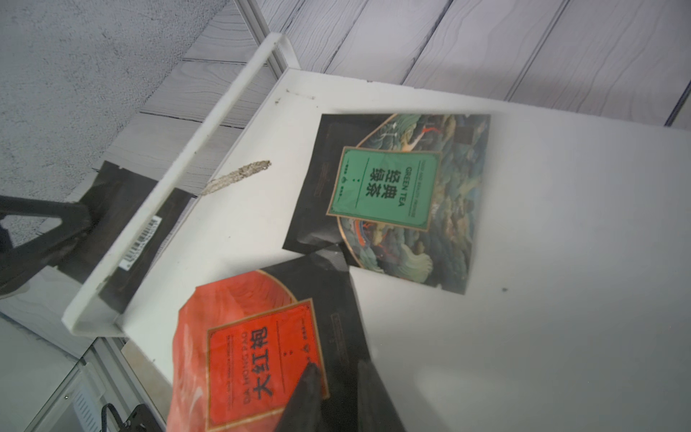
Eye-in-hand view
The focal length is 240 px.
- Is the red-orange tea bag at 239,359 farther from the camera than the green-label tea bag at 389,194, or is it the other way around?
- the green-label tea bag
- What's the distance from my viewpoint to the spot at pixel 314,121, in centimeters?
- 16.1 cm
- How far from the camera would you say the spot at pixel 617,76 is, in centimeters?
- 28.2 cm
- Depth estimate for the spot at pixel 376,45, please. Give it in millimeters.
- 420 mm
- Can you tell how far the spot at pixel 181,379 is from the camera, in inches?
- 4.0 in
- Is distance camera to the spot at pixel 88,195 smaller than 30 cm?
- yes
